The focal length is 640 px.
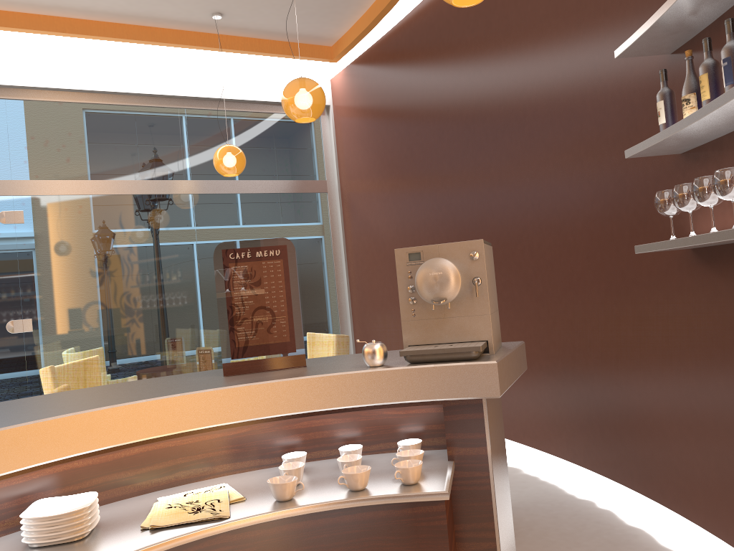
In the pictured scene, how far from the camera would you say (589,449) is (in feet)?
12.8

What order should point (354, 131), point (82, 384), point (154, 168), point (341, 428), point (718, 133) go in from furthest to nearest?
point (354, 131), point (154, 168), point (82, 384), point (718, 133), point (341, 428)

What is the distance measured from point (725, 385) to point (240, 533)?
2.13 m

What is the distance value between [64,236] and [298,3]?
308 centimetres

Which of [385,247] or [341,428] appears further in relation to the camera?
[385,247]

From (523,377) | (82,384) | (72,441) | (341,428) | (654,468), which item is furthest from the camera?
(82,384)

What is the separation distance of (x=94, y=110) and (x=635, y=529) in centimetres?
580

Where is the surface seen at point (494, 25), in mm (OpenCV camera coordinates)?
(916, -1798, 4575)

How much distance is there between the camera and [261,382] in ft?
5.69

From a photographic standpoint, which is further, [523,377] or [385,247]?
[385,247]

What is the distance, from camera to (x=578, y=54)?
12.0ft

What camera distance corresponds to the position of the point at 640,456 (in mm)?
3388

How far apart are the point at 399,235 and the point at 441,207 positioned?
82 centimetres

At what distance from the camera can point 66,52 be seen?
605 centimetres

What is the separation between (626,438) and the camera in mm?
3502

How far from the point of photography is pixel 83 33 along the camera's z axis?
225 inches

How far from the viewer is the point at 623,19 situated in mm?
3188

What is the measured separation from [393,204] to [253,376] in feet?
14.9

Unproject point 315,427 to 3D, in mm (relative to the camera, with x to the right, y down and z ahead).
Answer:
(-156, 462, 1939)

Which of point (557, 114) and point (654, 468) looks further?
point (557, 114)

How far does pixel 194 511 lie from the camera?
153 centimetres

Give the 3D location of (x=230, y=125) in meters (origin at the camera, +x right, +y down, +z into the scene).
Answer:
(-1.47, -1.62, 6.85)

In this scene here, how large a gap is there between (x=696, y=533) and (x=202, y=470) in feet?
8.29
